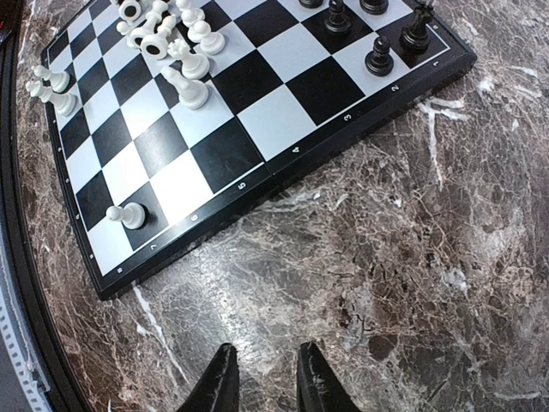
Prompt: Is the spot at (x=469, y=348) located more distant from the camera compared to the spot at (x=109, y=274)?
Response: Nope

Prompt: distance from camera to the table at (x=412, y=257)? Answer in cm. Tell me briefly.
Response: Its depth is about 14.2 centimeters.

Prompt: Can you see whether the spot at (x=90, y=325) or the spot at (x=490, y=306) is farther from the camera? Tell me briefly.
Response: It would be the spot at (x=90, y=325).

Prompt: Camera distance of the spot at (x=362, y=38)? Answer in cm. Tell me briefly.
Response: The depth is 14.3 centimeters.

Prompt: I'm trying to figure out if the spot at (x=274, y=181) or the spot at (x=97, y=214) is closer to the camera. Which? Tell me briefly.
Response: The nearer one is the spot at (x=274, y=181).

